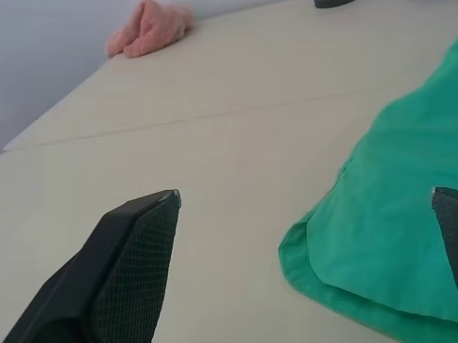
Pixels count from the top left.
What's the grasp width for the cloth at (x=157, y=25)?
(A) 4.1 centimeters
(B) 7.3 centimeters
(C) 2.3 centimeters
B
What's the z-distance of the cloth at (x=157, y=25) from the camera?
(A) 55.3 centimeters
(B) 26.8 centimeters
A
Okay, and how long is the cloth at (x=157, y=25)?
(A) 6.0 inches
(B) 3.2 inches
A
